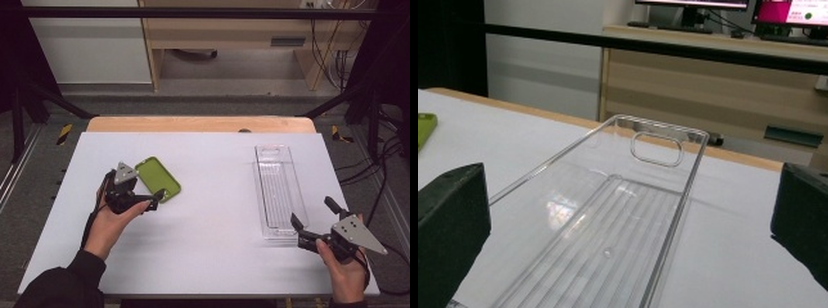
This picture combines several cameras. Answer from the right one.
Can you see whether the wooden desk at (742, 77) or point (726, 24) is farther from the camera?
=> point (726, 24)
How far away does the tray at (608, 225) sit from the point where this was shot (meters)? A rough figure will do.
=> 0.27
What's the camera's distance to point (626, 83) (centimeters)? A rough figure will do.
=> 156
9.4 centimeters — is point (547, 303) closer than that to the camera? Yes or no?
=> no
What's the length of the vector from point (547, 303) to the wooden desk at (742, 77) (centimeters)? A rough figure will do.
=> 136
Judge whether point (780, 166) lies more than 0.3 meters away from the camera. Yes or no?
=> yes
